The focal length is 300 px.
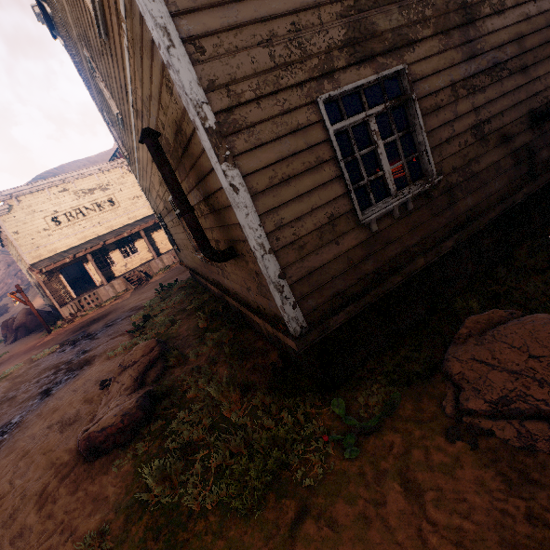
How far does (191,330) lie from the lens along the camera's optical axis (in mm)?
8196

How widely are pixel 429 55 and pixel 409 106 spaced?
0.70 metres

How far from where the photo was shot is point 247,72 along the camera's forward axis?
9.62 ft

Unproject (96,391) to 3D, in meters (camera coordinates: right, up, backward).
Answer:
(-4.33, -2.80, -7.10)

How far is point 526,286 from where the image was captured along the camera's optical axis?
431 cm

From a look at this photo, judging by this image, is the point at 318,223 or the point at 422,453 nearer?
the point at 422,453

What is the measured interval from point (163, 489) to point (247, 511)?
49.4 inches

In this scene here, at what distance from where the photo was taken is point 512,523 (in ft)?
7.08

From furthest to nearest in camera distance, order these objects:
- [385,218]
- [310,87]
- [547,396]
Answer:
[385,218], [310,87], [547,396]

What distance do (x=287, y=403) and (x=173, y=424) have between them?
1913mm

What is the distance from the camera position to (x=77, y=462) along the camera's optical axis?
481cm

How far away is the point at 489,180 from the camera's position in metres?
4.59

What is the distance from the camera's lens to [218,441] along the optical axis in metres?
3.75

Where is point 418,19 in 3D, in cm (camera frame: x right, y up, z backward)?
(177, 318, -371)

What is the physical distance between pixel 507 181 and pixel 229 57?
456 centimetres

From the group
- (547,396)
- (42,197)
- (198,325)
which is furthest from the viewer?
(42,197)

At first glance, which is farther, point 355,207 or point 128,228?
point 128,228

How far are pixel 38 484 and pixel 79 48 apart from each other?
33.1 feet

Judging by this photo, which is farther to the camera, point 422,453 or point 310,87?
point 310,87

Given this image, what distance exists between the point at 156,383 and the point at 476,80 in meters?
7.48

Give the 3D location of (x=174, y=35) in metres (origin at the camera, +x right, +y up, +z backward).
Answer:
(-0.91, 2.15, -2.62)

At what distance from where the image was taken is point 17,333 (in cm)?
2115

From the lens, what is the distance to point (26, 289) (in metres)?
39.2
